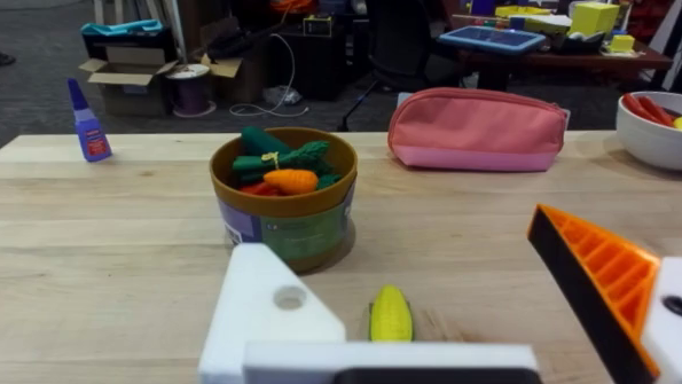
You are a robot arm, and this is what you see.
- Depth reading at the surface at (371, 47) (m)? Format: JSON
- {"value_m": 2.28}
- From the camera's point of view, how much farther is the surface at (216, 57) than the surface at (677, 34) (m)? Format: JSON
- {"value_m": 0.79}
- How far back from the lens is the surface at (461, 323) (m)? Format: JSON
- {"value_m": 0.36}
- Which one's nearer, the surface at (91, 258) or the surface at (290, 107)? Format: JSON
- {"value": "surface at (91, 258)"}
- what depth is the surface at (354, 128) at
In m, please. Format: JSON
- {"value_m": 2.72}
